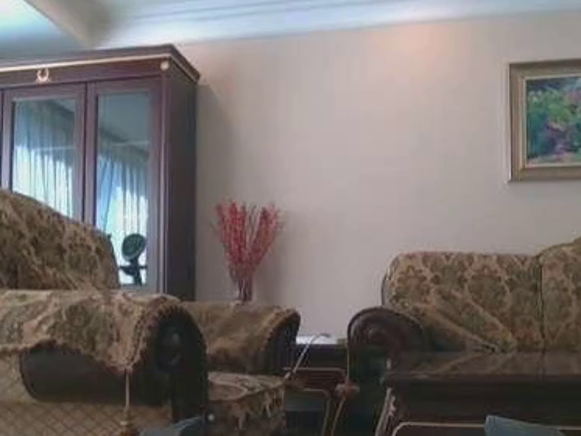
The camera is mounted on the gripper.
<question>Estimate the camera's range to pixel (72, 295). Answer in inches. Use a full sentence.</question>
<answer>The depth of pixel (72, 295) is 45.6 inches.</answer>
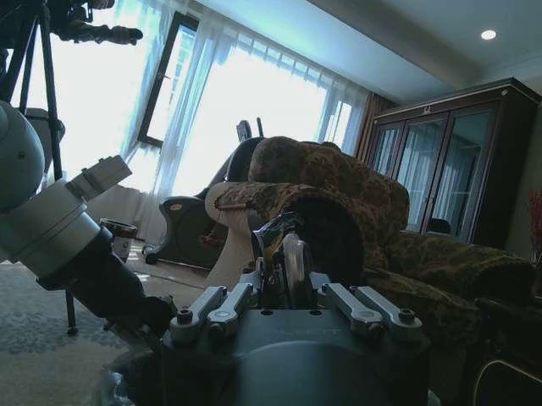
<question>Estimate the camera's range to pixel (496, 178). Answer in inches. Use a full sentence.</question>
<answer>The depth of pixel (496, 178) is 100.2 inches.</answer>
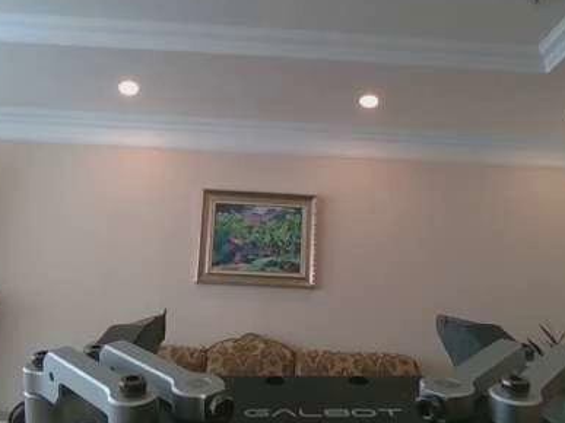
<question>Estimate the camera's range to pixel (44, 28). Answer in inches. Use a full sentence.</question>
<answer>The depth of pixel (44, 28) is 120.4 inches.</answer>
